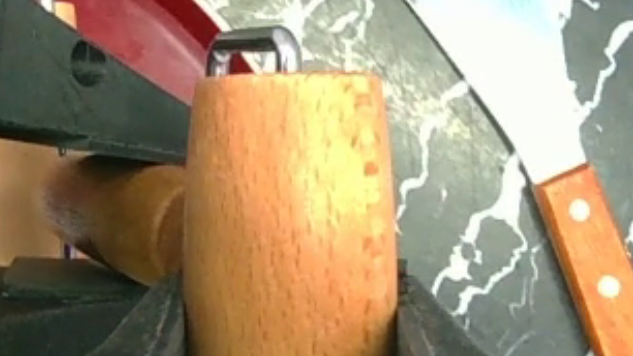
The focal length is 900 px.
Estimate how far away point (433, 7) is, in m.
0.331
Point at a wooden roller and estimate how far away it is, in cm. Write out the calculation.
Pixel: (288, 210)
Endpoints: (185, 295), (398, 295)
Size in the image = 398 - 185 = 213 px
Actual size ≈ 2.9 cm
Distance = focal length × actual size / size in the image = 900 × 2.9 / 213 = 12.3 cm
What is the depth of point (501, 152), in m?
0.338
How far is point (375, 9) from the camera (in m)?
0.331
